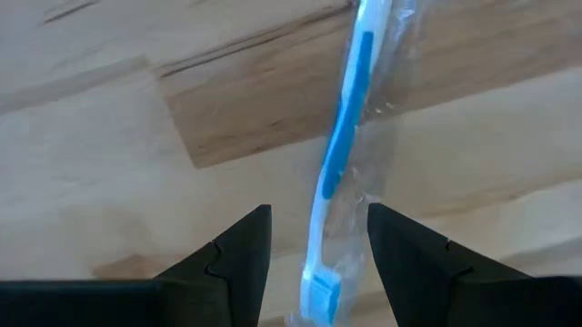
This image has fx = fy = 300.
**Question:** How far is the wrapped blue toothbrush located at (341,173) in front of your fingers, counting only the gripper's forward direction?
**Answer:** Roughly 1.9 cm ahead of the tips.

